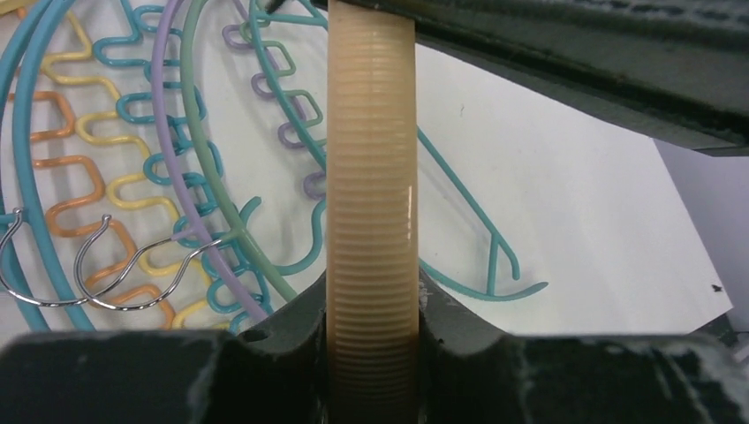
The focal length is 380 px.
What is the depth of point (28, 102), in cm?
22.1
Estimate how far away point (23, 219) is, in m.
0.200
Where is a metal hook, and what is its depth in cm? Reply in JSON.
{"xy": [97, 233], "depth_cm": 23.0}
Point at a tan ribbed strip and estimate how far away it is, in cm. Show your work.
Location: (373, 224)
Opposite edges: (327, 212), (416, 212)
Size in the image = 416 - 327 = 89 px
Real size: about 2.1 cm
Depth = focal length * real size / size in the image = 380 * 2.1 / 89 = 9.0 cm
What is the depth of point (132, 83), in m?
0.268
